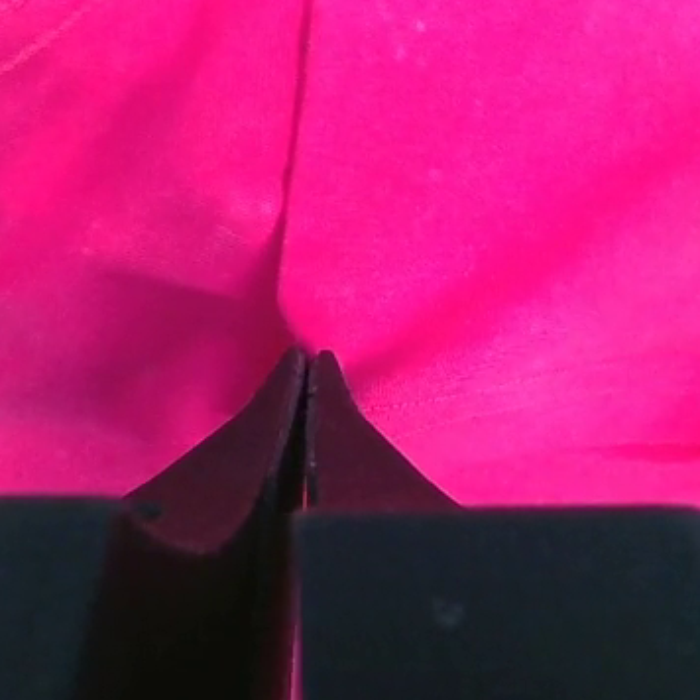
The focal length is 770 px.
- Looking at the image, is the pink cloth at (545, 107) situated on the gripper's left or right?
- right
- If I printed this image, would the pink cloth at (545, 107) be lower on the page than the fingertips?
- no
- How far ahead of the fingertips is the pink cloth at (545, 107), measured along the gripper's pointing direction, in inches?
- 2.2 inches
